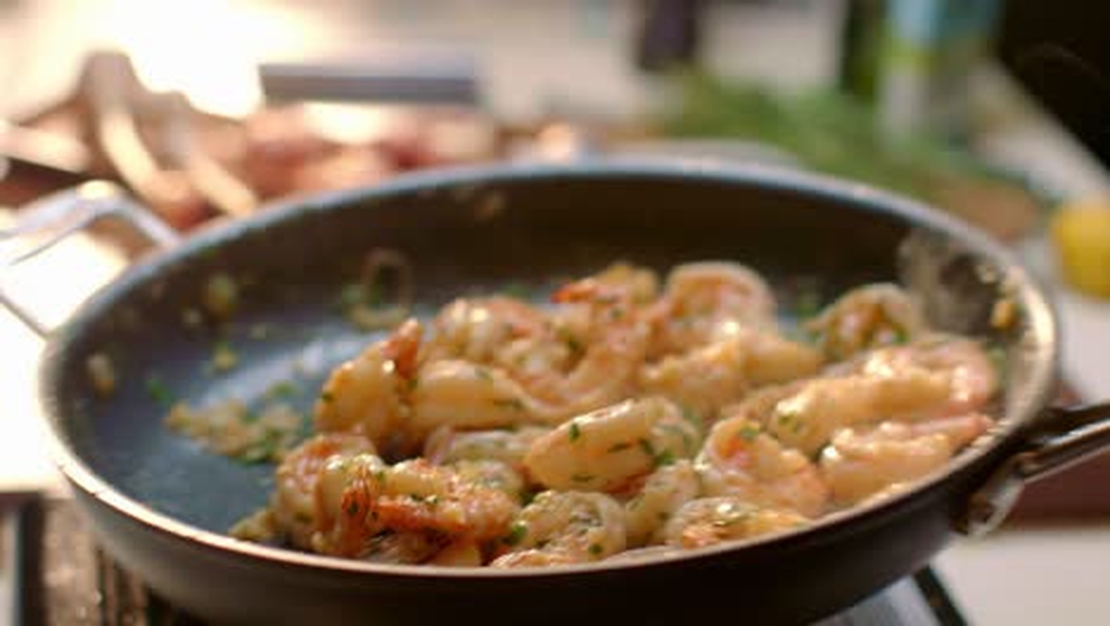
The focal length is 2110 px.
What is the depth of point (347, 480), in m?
0.585
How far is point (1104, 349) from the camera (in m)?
0.850
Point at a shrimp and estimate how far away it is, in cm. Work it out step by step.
Pixel: (404, 503)
Edge pixels: (319, 503), (515, 506)
Size in the image = sqrt((515 - 319)^2 + (506 - 503)^2) = 196 px
True size ≈ 5.4 cm
Distance from the camera = focal length * true size / size in the image = 2110 * 5.4 / 196 = 58.1 cm
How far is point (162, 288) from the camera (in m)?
0.696
